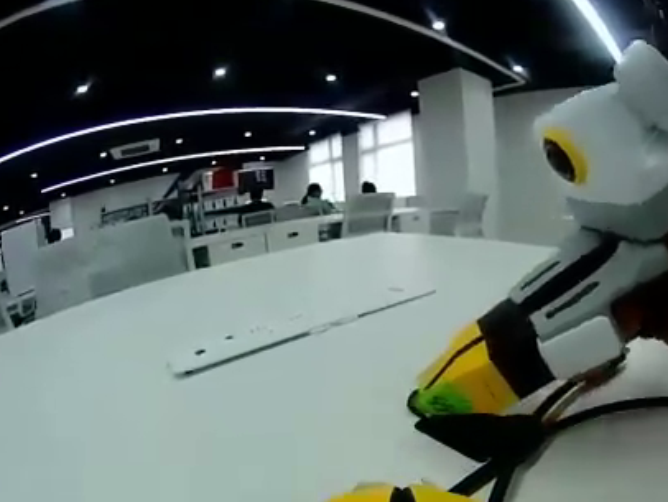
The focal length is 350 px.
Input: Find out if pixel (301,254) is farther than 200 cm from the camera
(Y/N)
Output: N
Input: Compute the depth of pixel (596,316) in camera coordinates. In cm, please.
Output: 10.8 cm
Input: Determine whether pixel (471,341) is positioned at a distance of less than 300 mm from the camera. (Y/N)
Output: Y
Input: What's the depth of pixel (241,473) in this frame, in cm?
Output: 13.4 cm
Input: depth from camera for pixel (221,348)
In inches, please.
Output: 11.4 in
